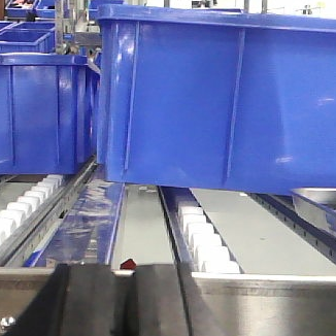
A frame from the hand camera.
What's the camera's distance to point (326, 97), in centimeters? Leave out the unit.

52.4

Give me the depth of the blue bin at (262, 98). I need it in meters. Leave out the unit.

0.513

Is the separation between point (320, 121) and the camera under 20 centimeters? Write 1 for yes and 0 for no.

0

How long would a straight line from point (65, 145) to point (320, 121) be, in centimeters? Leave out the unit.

35.4

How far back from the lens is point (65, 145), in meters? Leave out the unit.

0.718

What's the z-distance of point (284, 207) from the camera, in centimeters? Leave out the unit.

54.4

